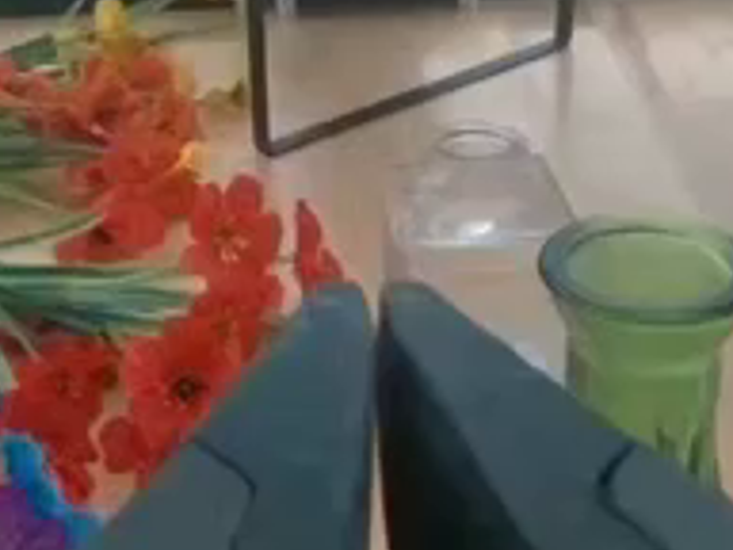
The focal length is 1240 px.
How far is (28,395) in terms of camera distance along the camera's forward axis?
36.3 cm

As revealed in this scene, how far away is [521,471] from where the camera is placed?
0.07m

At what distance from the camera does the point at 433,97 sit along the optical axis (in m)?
0.59

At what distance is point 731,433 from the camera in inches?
14.91

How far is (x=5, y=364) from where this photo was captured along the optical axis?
1.353 feet

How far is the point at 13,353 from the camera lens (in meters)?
0.41

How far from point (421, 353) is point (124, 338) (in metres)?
0.31

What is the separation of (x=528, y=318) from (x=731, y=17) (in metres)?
0.39

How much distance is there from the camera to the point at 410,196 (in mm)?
358

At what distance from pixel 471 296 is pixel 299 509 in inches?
11.13

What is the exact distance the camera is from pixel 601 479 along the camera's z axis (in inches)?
2.88

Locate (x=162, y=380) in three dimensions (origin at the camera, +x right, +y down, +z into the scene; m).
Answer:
(-0.059, 0.029, 0.356)

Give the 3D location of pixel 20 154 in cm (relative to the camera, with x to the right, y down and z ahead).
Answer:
(-14.3, -5.0, 50.2)

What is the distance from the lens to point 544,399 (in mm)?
84

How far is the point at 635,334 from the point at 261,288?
0.527 feet

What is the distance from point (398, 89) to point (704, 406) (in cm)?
40.0

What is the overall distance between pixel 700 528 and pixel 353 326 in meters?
0.04

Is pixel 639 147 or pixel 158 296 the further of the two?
pixel 639 147

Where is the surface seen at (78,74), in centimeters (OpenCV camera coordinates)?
(-13.0, -9.0, 54.5)
